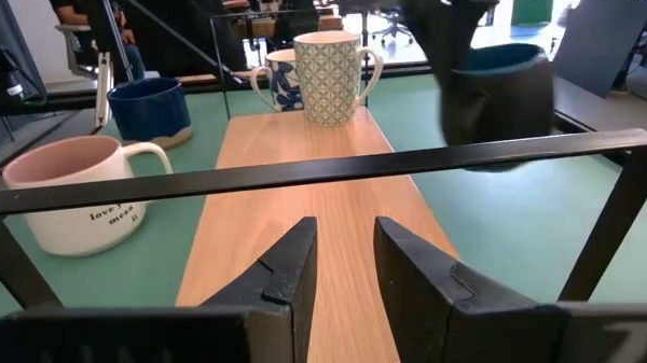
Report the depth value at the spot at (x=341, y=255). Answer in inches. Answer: 9.9 inches
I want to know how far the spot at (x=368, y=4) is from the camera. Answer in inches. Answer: 10.9 inches
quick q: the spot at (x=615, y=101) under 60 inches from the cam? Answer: No
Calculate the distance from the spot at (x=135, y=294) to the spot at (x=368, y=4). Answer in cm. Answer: 30.1 centimeters
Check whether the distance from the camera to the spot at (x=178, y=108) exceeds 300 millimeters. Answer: Yes
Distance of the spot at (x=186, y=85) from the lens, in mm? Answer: 849 millimeters
